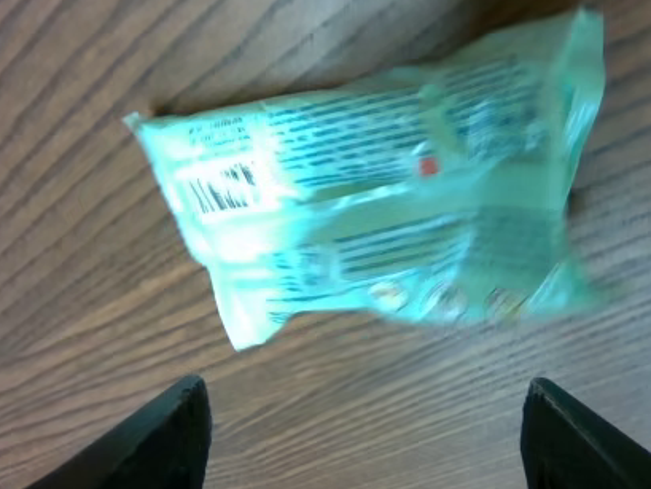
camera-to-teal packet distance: 137 millimeters
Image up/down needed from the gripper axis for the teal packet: up
